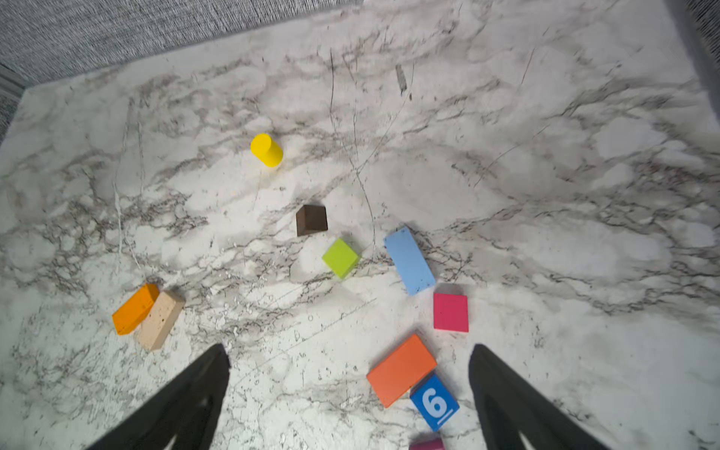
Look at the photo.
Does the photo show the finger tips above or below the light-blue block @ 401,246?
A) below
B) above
A) below
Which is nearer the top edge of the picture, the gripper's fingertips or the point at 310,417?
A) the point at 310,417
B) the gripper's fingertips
B) the gripper's fingertips
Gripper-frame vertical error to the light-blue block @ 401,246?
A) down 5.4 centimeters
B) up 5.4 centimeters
A) down 5.4 centimeters
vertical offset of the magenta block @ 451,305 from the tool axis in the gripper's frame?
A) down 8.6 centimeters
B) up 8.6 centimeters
A) down 8.6 centimeters
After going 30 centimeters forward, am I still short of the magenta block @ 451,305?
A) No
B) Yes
A) No
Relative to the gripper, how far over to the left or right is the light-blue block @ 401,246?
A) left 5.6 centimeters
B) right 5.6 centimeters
B) right 5.6 centimeters
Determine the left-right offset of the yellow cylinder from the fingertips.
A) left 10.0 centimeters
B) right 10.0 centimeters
A) left 10.0 centimeters
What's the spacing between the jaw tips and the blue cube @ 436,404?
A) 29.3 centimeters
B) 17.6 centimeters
B) 17.6 centimeters
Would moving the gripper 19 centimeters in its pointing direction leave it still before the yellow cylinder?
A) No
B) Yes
B) Yes
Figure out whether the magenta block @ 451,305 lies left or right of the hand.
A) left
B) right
B) right
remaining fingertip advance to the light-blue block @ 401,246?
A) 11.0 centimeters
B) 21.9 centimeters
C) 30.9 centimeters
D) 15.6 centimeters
D) 15.6 centimeters
